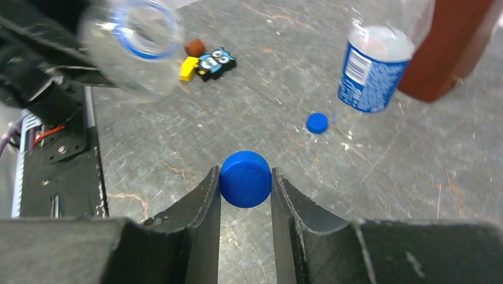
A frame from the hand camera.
Query: With the origin at the labelled bottle @ <387, 35> and x increasing to the right in the image, is the blue cap @ <245, 173>'s x coordinate positive or negative?
Result: Negative
Query: If the labelled bottle @ <387, 35> switched sides relative to the gripper, would it end up on the camera's left?
Result: Yes
Query: Does `assert z(the labelled bottle @ <387, 35>) >= z(the blue cap @ <245, 173>)` pass, with z the distance along the camera's optical axis?
Result: Yes
Query: Sorting by position in the frame with the highest in the image listed first, which of the labelled bottle @ <387, 35> or the blue cap @ <245, 173> comes first?
Result: The labelled bottle
